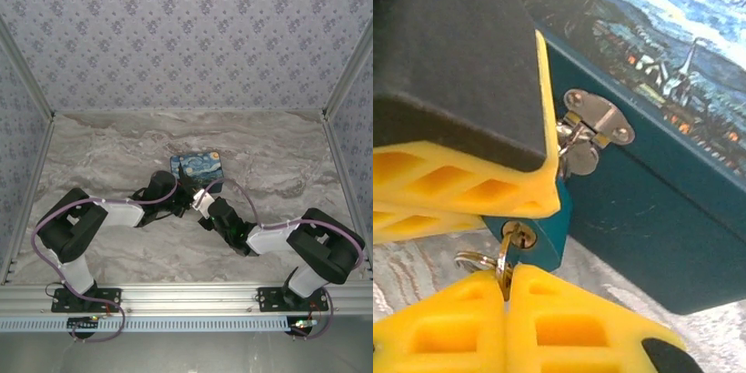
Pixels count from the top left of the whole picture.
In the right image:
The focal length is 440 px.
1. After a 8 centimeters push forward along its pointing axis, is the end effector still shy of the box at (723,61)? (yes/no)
no
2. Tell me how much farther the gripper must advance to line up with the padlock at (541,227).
The padlock at (541,227) is 17 millimeters ahead.
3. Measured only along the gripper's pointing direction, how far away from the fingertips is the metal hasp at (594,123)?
40 millimeters in the pointing direction.
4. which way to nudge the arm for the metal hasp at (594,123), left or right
Right, that's it.
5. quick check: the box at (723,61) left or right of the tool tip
Easy: right.
